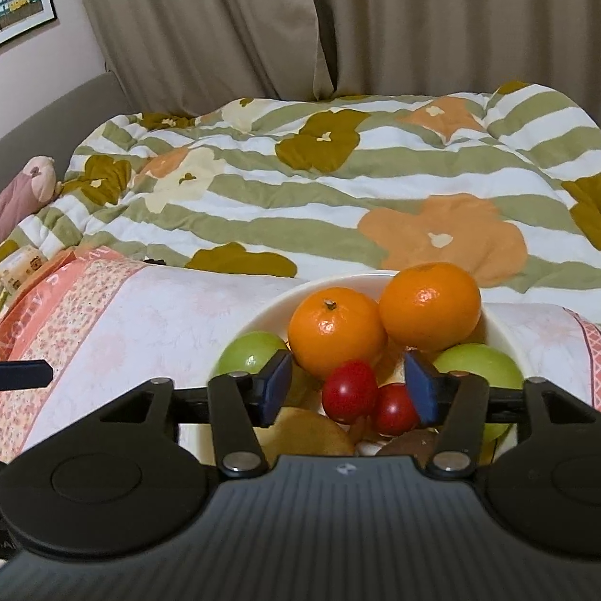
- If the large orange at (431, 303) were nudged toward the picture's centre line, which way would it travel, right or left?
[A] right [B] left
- [B]
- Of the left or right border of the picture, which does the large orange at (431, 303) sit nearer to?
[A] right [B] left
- [A]
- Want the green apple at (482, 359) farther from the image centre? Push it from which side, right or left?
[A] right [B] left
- [B]
